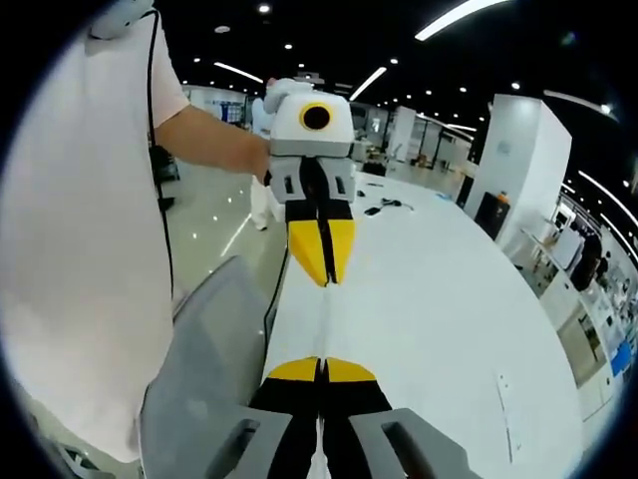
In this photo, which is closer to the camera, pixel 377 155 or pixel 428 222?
pixel 428 222

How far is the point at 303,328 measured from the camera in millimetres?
441

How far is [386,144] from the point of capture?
5697 mm

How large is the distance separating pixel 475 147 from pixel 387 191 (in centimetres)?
283.1

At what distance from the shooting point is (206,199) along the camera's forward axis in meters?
2.956

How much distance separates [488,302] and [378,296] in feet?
1.507

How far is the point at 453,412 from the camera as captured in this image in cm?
28.5

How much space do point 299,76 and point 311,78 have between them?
362mm

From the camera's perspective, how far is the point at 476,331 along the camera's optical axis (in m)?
0.464

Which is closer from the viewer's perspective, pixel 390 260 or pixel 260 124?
pixel 390 260

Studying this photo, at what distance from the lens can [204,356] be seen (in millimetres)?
259

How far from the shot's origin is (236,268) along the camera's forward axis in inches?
15.10

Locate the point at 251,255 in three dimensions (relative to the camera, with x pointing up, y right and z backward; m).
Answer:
(0.005, -0.681, -2.029)

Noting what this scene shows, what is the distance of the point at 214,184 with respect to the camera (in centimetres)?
351.7

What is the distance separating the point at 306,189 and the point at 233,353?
11.83 inches

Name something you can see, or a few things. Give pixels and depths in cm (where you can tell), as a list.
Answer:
- white table (439, 309): 52.9 cm
- clear plastic zip bag (322, 334)

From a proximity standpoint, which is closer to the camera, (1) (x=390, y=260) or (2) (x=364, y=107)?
(1) (x=390, y=260)

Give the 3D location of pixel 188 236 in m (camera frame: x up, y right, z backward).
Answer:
(0.244, -1.553, -2.144)
